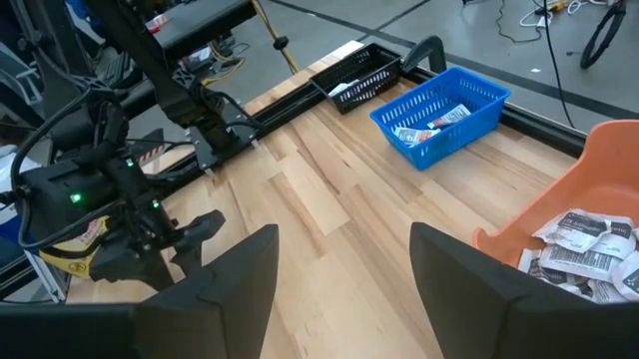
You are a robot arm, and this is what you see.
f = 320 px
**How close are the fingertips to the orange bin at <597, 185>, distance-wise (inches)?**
14.0 in.

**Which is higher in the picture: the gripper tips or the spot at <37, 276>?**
The gripper tips.

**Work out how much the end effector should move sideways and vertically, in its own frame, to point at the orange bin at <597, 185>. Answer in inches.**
Right: 11.0 in; down: 2.5 in.

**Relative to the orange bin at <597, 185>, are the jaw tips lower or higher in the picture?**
Lower.

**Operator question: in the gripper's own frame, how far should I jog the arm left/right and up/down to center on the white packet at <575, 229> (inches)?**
Right: 9.2 in; down: 3.7 in.

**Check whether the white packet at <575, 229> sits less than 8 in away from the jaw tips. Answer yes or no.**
No.

